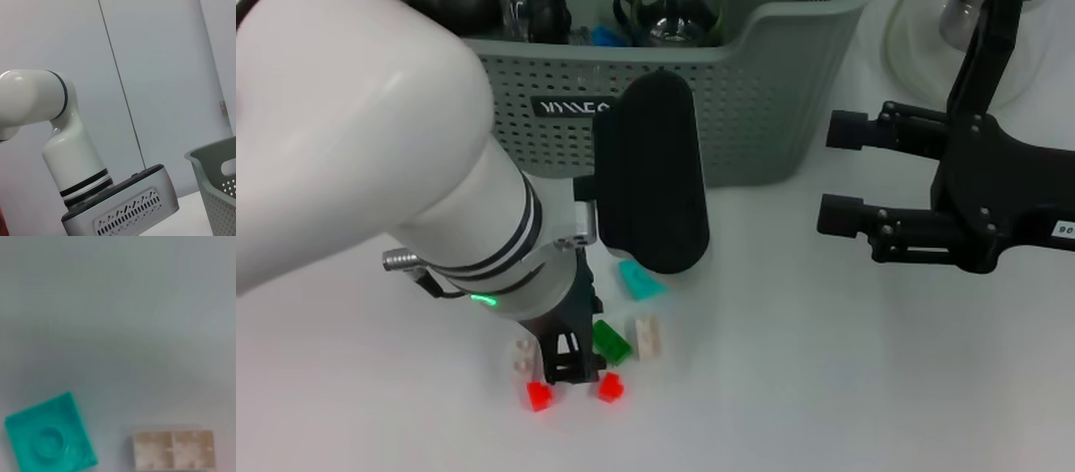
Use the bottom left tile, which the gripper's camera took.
1. Give me the longest visible dimension of the cream block @ <175, 449>. I need it in millimeters. Just the number.
31
2. Please work out how wide the cream block @ <175, 449> is. I need it in millimeters. Just the number.
15
3. Camera-to-cream block @ <175, 449> range? I need it in millimeters. Just the number.
186
4. Tell me the distance from the viewpoint to the teal block @ <50, 451>. I need it in millimeters. Just the number.
195
